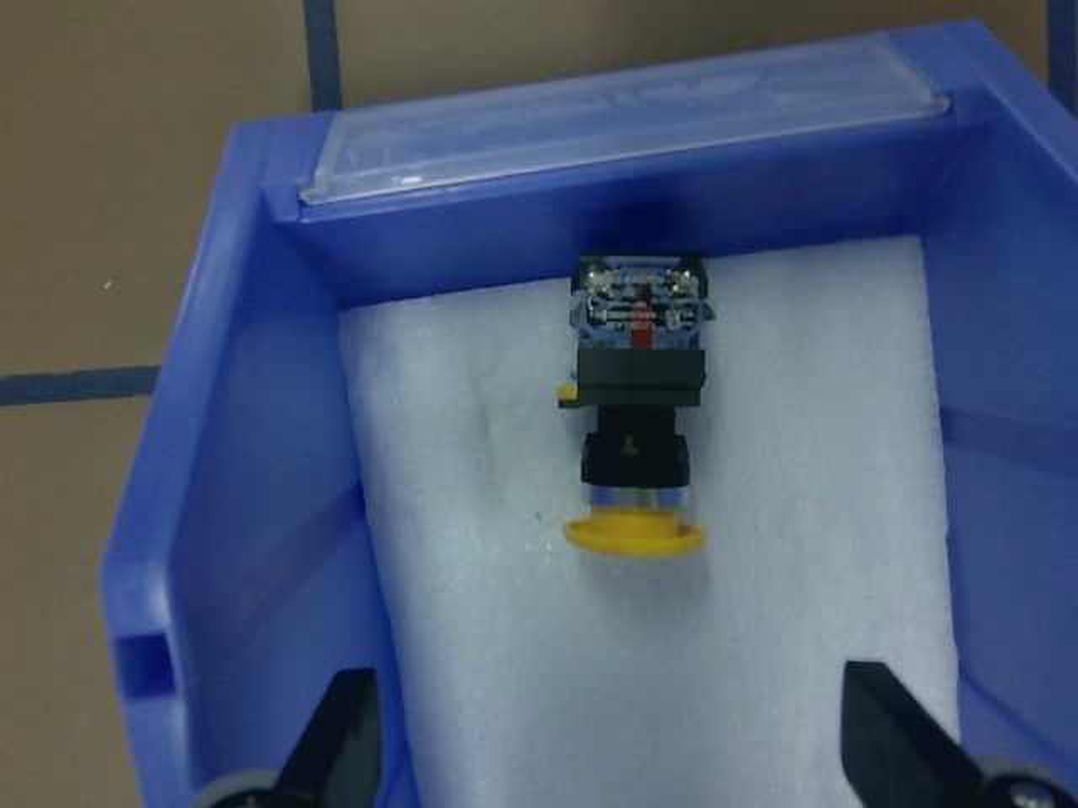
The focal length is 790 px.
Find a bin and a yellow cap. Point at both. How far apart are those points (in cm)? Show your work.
Bin: pixel (241, 593), depth ≈ 17.6 cm
Yellow cap: pixel (624, 531), depth ≈ 22.8 cm
Difference in the image plane ≈ 9.1 cm
Depth difference = 22.8 − 17.6 = 5.2 cm
Total distance = √(difference in the image plane² + depth difference²) = √(9.1² + 5.2²) = 10.5 cm
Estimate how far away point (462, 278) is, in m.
0.243
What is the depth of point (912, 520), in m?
0.248
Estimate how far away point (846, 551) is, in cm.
24.9
